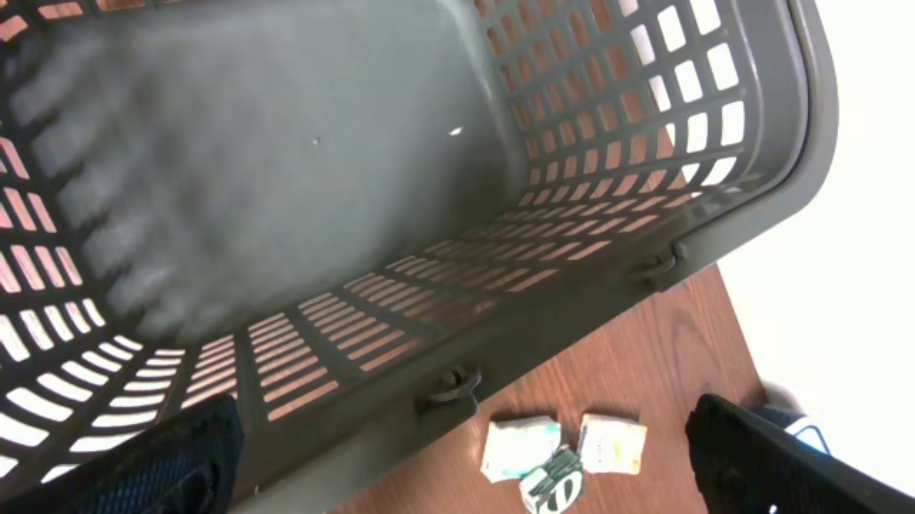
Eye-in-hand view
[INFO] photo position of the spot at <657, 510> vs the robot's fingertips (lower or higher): lower
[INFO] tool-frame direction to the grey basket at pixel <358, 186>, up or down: down
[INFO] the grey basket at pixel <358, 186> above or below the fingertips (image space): above
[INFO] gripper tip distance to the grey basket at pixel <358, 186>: 32.5 centimetres
